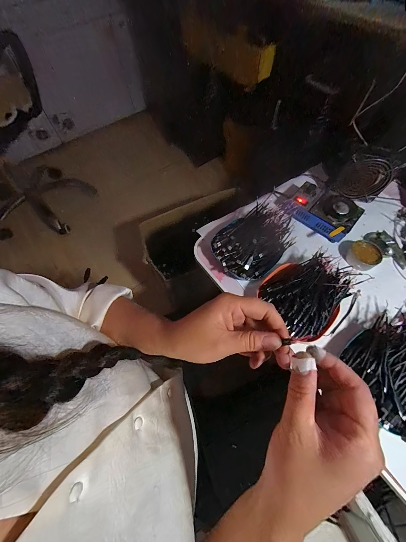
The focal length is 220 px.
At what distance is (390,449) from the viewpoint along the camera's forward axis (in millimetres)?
406

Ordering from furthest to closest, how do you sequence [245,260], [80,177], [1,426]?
1. [80,177]
2. [245,260]
3. [1,426]

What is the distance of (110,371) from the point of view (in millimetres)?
240

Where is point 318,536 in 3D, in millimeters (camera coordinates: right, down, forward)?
(277, 635, 518)

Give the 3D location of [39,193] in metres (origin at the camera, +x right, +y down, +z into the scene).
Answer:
(-0.854, -0.404, 1.126)

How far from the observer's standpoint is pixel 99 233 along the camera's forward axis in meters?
1.306

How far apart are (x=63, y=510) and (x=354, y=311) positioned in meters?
0.493

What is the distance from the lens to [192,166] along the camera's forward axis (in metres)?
1.152

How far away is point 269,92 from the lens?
769 millimetres

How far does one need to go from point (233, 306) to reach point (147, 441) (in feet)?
0.559

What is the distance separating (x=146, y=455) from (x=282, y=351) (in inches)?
6.86

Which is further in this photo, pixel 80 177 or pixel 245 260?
pixel 80 177

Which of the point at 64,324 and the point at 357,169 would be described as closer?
the point at 64,324

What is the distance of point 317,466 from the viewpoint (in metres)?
0.153

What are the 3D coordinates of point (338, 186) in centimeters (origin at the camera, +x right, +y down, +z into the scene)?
(33.9, -21.2, 54.1)

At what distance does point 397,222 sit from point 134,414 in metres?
0.681

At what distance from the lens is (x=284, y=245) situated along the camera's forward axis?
1.506 ft

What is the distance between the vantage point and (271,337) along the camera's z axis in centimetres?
21.0

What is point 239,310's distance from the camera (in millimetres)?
218

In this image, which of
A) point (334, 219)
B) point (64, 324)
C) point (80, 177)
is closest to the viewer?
point (64, 324)

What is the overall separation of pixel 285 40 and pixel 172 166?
690mm

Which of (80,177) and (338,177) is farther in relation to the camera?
(80,177)

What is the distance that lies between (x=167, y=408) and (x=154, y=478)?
0.227 ft
